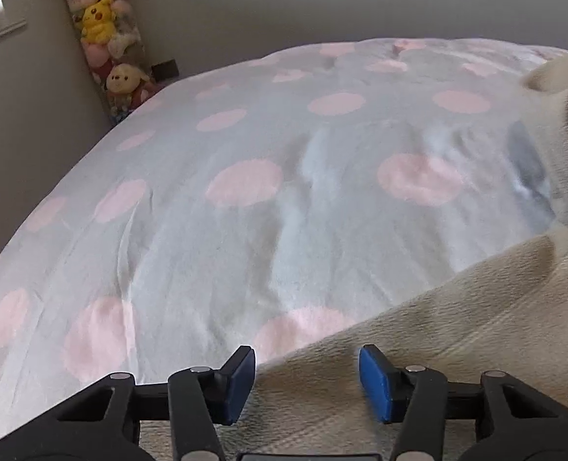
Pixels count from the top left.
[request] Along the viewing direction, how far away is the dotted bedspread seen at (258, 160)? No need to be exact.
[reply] About 36 cm
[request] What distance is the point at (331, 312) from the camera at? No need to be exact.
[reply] About 20 cm
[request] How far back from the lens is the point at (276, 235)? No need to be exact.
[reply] About 26 cm
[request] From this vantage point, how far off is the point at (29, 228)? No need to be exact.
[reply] About 40 cm
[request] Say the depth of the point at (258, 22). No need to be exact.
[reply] About 136 cm
